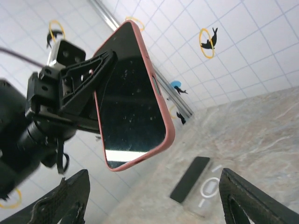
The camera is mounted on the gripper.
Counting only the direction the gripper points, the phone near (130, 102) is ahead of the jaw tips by 79 mm.
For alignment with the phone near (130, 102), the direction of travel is left.
